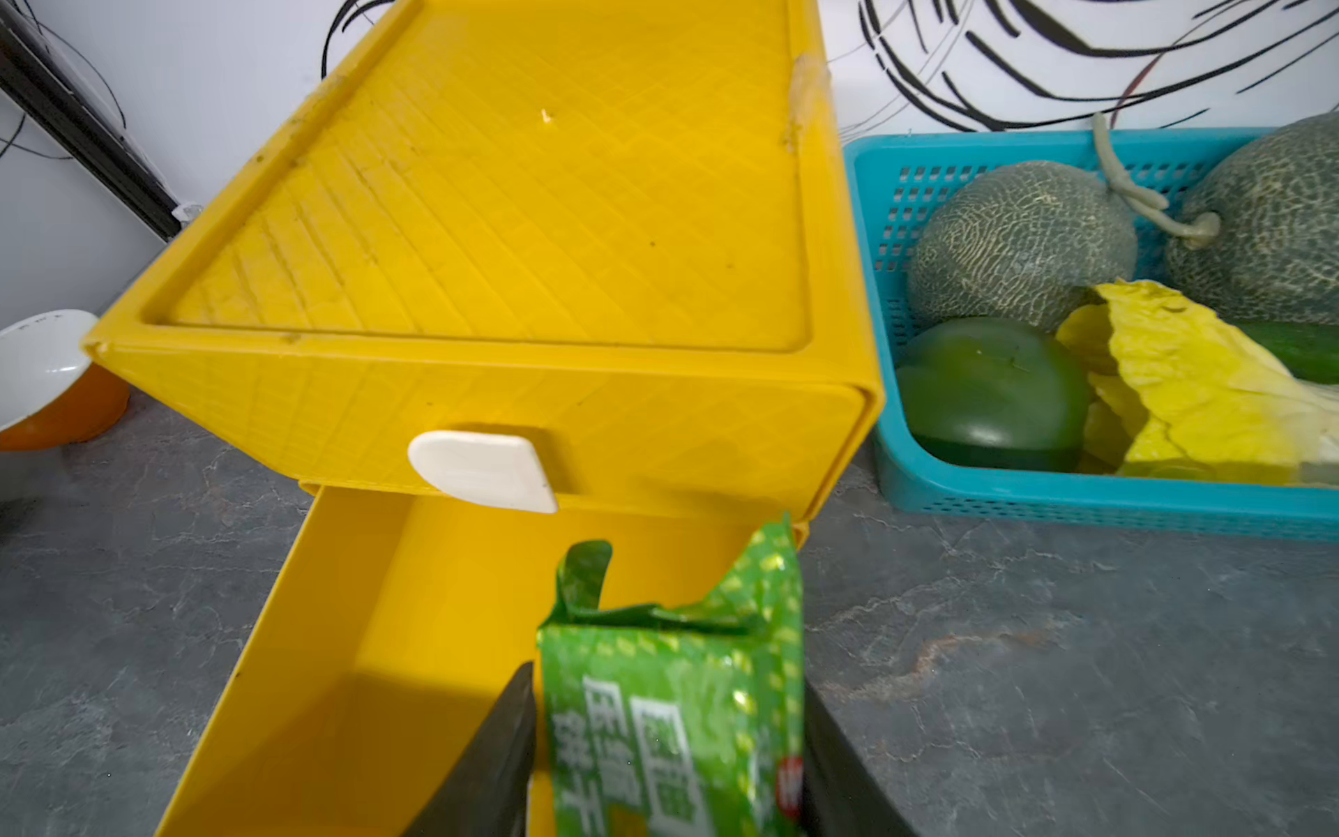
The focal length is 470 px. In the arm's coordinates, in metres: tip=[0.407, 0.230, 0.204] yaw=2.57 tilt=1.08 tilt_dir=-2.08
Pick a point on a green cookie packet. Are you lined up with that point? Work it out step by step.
Green cookie packet: pixel (671, 690)
Going straight down, the gripper lands at: (659, 683)
Error right in the image ≈ 0.005 m
Error up in the image ≈ -0.005 m
Image right, in the arm's axes = (cos(yaw), sin(yaw)) = (cos(2.57), sin(2.57)) = (-0.841, 0.541)
Image up, in the arm's axes = (-sin(yaw), cos(yaw)) = (-0.541, -0.841)
Move = error right * image right + error up * image up = 0.005 * (-0.841, 0.541) + (-0.005) * (-0.541, -0.841) = (-0.001, 0.007) m
Target = tip + move = (0.407, 0.230) + (-0.001, 0.007) = (0.406, 0.237) m
Distance to move = sqrt((-0.001)^2 + 0.007^2) = 0.007 m
Lined up (within 0.02 m)? 0.007 < 0.02, so yes
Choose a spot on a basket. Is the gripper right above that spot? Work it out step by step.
Basket: pixel (909, 172)
Going straight down, the gripper lands at: (659, 683)
Error right in the image ≈ 0.173 m
Error up in the image ≈ 0.323 m
Image right, in the arm's axes = (cos(yaw), sin(yaw)) = (cos(2.57), sin(2.57)) = (-0.841, 0.541)
Image up, in the arm's axes = (-sin(yaw), cos(yaw)) = (-0.541, -0.841)
Move = error right * image right + error up * image up = 0.173 * (-0.841, 0.541) + 0.323 * (-0.541, -0.841) = (-0.320, -0.178) m
Target = tip + move = (0.407, 0.230) + (-0.320, -0.178) = (0.087, 0.052) m
Distance to move = sqrt((-0.320)^2 + (-0.178)^2) = 0.366 m
Lined up (within 0.02 m)? 0.366 >= 0.02, so no
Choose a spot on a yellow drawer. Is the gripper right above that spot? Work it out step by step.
Yellow drawer: pixel (537, 234)
Going straight down, the gripper lands at: (659, 683)
Error right in the image ≈ -0.030 m
Error up in the image ≈ 0.094 m
Image right, in the arm's axes = (cos(yaw), sin(yaw)) = (cos(2.57), sin(2.57)) = (-0.841, 0.541)
Image up, in the arm's axes = (-sin(yaw), cos(yaw)) = (-0.541, -0.841)
Move = error right * image right + error up * image up = -0.030 * (-0.841, 0.541) + 0.094 * (-0.541, -0.841) = (-0.026, -0.095) m
Target = tip + move = (0.407, 0.230) + (-0.026, -0.095) = (0.381, 0.135) m
Distance to move = sqrt((-0.026)^2 + (-0.095)^2) = 0.098 m
Lined up (within 0.02 m)? 0.098 >= 0.02, so no
